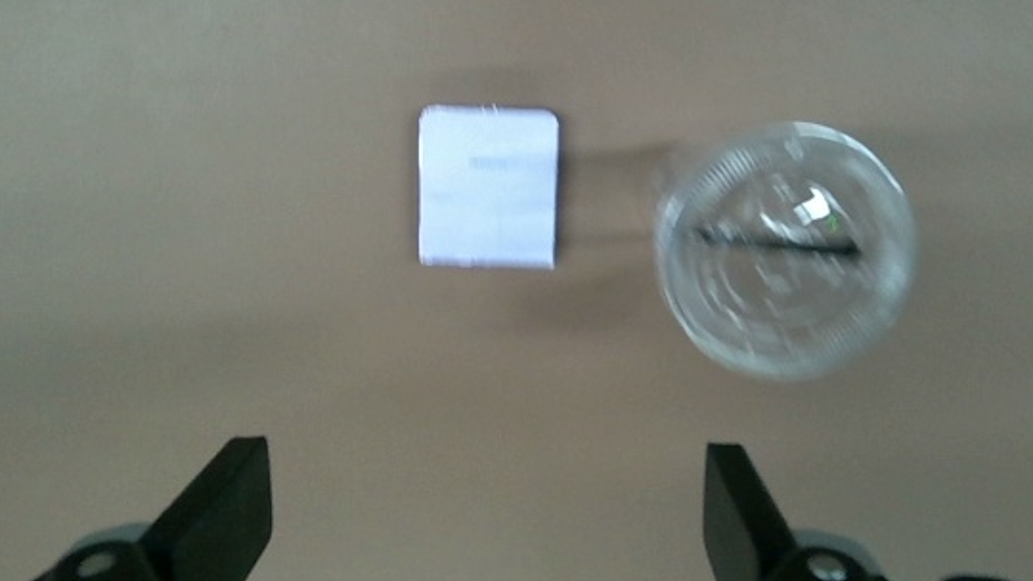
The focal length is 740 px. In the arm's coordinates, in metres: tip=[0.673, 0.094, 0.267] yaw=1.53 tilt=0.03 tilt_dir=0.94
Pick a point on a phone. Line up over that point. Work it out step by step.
Phone: at (488, 186)
Spot straight below the gripper: (509, 238)
Error right in the picture ≈ -0.011 m
Error up in the picture ≈ 0.030 m
Picture right, in the arm's axes = (cos(yaw), sin(yaw)) = (cos(1.53), sin(1.53)) = (0.041, 0.999)
Picture up, in the arm's axes = (-sin(yaw), cos(yaw)) = (-0.999, 0.041)
Move = error right × picture right + error up × picture up = -0.011 × (0.041, 0.999) + 0.030 × (-0.999, 0.041) = (-0.030, -0.010) m
Goal = tip + move = (0.673, 0.094) + (-0.030, -0.010) = (0.643, 0.084) m
Length of the move = √((-0.030)² + (-0.010)²) = 0.032 m
Lined up already (within 0.02 m)? 0.032 ≥ 0.02, so no
